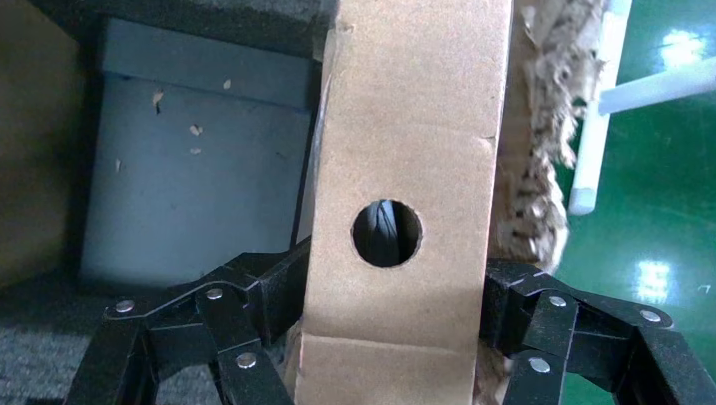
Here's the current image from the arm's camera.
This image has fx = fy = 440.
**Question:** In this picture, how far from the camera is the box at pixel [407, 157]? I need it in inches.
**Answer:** 4.7

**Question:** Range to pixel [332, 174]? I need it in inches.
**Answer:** 4.7

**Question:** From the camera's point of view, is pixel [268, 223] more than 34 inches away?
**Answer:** No.

